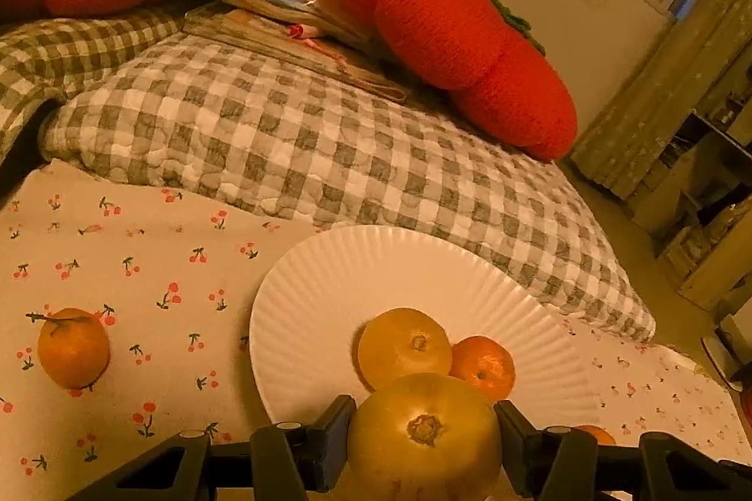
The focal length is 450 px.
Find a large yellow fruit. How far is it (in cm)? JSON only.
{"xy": [425, 439], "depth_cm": 11.8}
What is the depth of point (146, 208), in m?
0.23
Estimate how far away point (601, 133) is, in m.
1.88
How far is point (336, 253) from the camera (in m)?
0.24
